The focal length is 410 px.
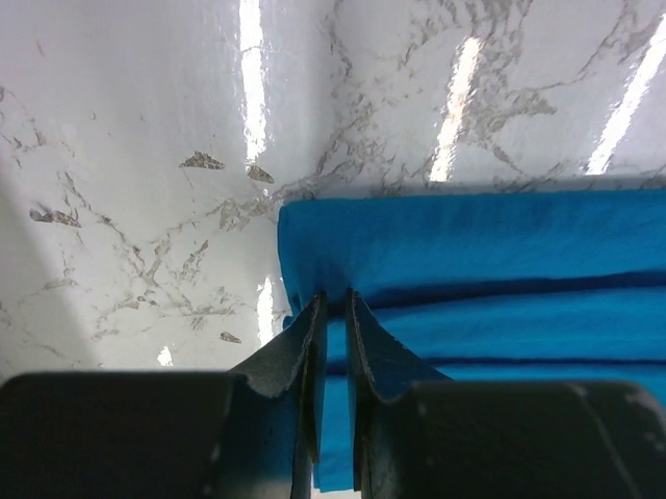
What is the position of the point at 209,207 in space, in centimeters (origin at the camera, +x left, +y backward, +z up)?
(4.8, -15.0, 1.6)

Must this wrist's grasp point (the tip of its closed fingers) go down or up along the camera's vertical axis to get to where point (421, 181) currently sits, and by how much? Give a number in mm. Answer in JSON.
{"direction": "up", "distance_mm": 43}

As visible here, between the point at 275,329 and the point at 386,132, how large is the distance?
0.105 metres

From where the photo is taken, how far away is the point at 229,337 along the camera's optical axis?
0.640 ft

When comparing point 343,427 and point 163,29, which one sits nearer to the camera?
point 163,29

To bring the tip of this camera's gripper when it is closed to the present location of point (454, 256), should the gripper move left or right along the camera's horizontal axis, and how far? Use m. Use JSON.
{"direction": "right", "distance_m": 0.043}

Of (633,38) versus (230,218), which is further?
(230,218)

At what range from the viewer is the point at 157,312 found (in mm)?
185

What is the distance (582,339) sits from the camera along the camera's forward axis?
0.172 metres

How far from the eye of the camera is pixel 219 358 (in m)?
0.205

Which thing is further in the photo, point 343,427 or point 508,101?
point 343,427

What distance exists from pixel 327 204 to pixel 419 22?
63 millimetres

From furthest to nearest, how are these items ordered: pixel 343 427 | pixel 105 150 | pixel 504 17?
pixel 343 427 > pixel 105 150 > pixel 504 17

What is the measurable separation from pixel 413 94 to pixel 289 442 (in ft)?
0.338

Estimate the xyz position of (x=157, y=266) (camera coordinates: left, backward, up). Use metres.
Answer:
(0.075, -0.168, -0.006)

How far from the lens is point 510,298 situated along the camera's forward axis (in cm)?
15.8

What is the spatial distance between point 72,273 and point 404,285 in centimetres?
13.9

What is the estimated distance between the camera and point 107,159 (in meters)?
0.139

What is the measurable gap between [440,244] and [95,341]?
0.565ft

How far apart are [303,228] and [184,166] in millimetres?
46

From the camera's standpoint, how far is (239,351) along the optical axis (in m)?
0.202

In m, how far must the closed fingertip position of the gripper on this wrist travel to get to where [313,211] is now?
0.034

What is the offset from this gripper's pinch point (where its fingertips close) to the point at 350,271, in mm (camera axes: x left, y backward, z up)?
(-6, -1, 11)

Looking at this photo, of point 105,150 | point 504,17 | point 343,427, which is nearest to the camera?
point 504,17

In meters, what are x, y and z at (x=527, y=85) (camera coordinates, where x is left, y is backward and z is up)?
(-0.056, -0.121, 0.050)

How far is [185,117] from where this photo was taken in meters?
0.130

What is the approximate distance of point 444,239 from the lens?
143 millimetres
